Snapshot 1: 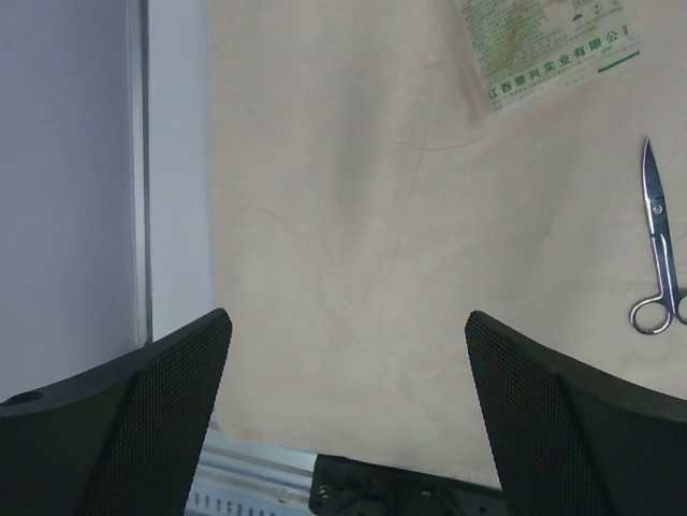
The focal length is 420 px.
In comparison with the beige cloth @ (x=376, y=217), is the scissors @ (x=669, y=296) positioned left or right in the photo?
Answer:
right
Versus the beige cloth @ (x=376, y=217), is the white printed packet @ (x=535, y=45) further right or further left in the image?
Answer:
right
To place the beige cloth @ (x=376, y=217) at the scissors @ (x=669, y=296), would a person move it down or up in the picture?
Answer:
down
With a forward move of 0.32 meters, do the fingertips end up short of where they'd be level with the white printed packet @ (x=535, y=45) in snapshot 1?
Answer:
No.
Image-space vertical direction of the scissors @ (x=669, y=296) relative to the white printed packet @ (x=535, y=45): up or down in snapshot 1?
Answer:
down
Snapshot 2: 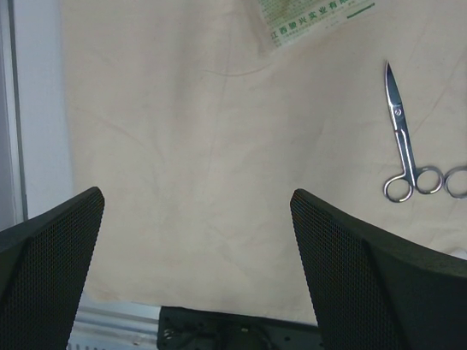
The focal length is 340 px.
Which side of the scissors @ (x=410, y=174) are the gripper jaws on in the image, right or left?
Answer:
left
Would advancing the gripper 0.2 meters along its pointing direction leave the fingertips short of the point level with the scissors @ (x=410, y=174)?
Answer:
No.
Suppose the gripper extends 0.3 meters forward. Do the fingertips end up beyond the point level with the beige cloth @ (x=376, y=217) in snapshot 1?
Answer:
Yes.
